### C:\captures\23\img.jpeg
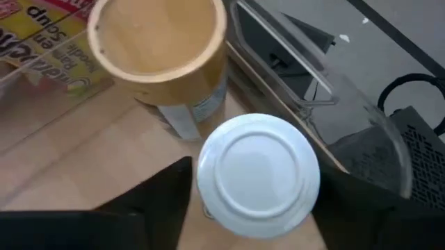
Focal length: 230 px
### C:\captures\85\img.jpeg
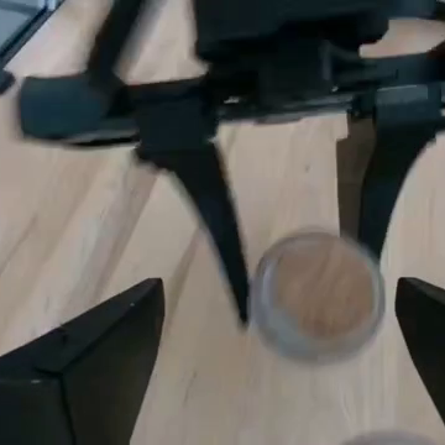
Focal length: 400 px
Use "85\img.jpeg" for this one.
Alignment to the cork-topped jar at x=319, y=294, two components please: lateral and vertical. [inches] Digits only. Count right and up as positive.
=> (0.5, -0.2)
